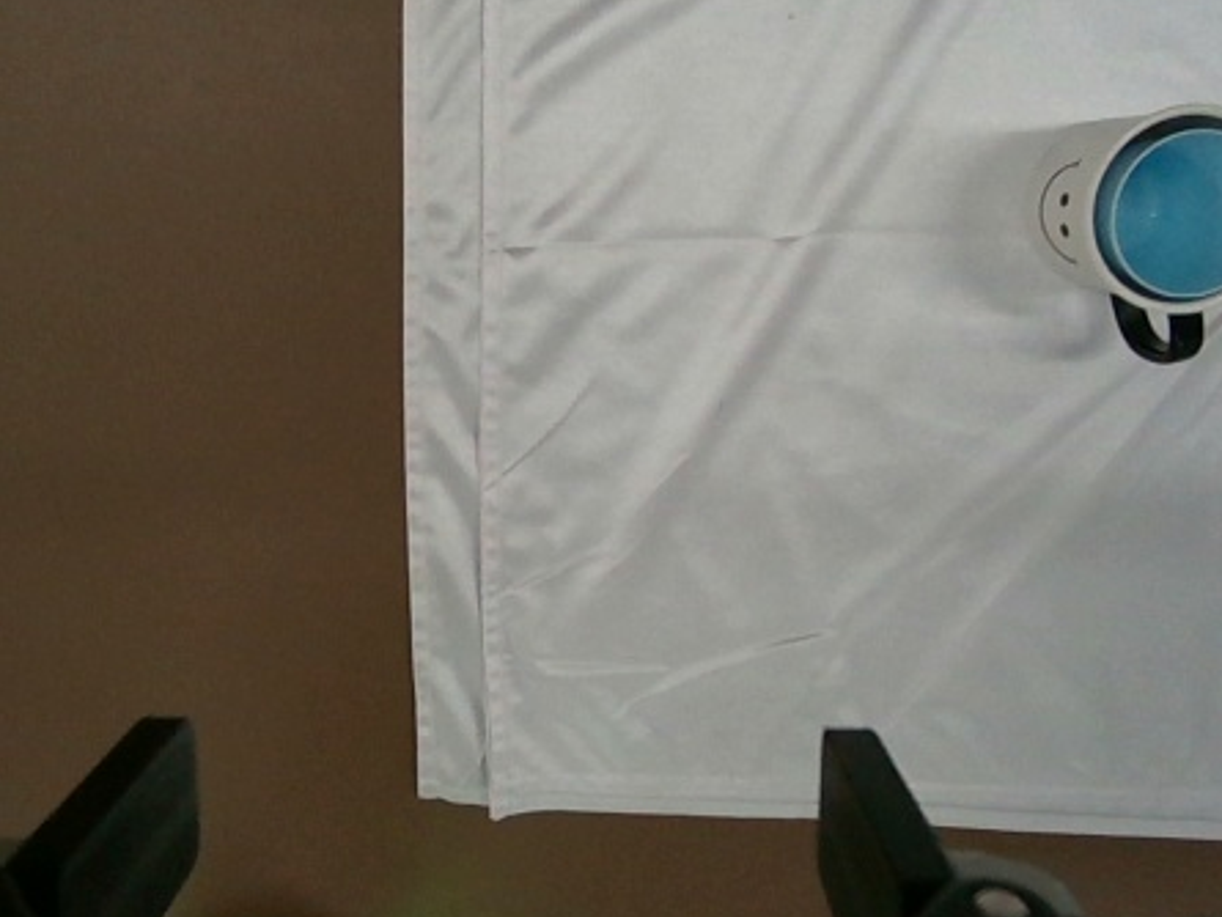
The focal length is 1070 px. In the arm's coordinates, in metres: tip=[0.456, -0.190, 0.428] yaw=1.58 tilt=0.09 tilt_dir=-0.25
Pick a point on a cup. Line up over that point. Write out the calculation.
Cup: pixel (1157, 210)
Where the gripper would land: (575, 353)
Gap right in the image ≈ 0.270 m
Gap up in the image ≈ 0.077 m
Image right, in the arm's axes = (cos(yaw), sin(yaw)) = (cos(1.58), sin(1.58)) = (-0.009, 1.000)
Image up, in the arm's axes = (-sin(yaw), cos(yaw)) = (-1.000, -0.009)
Move = gap right · image right + gap up · image up = 0.270 · (-0.009, 1.000) + 0.077 · (-1.000, -0.009) = (-0.079, 0.269) m
New position = tip + move = (0.456, -0.190) + (-0.079, 0.269) = (0.377, 0.079) m
Length of the move = √((-0.079)² + 0.269²) = 0.280 m
Lined up before moving (within 0.02 m)? 0.280 ≥ 0.02, so no
